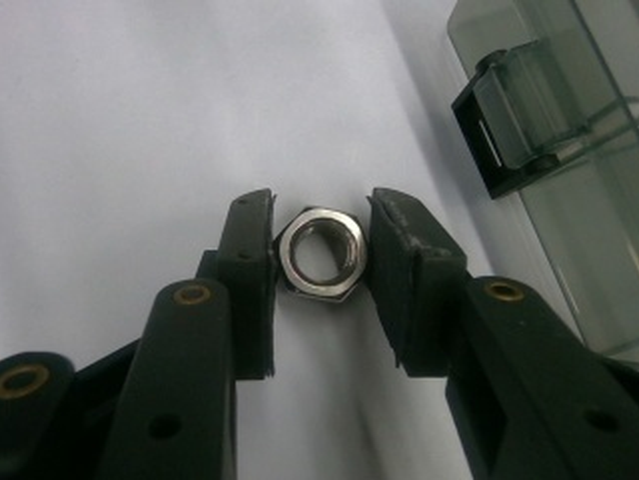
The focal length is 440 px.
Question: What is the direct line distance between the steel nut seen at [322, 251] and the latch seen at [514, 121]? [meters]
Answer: approx. 0.051 meters

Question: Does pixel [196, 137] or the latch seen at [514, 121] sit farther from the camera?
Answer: pixel [196, 137]

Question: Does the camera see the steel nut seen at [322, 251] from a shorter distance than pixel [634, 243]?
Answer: no

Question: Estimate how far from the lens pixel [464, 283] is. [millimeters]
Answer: approx. 74 millimeters

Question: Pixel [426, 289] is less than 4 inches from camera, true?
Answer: yes

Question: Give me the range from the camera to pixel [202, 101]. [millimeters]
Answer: approx. 114 millimeters

